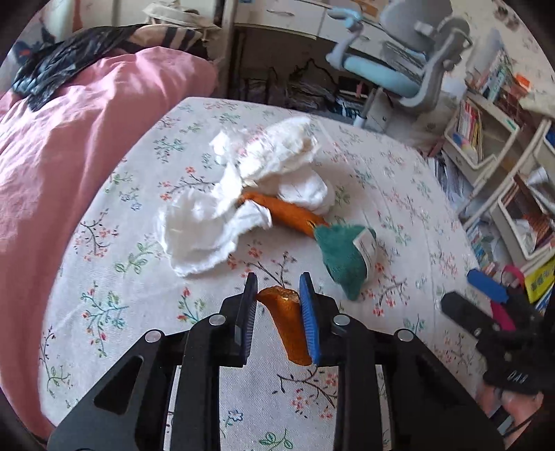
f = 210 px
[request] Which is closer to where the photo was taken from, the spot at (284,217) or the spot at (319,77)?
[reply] The spot at (284,217) sits closer.
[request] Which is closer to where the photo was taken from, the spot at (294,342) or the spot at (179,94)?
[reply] The spot at (294,342) sits closer.
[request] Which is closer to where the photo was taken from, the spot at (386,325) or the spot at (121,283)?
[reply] The spot at (121,283) sits closer.
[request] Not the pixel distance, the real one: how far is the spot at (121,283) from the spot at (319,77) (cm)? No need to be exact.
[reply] Best guess: 163 cm.
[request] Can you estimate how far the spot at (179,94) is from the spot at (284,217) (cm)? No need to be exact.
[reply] ~36 cm
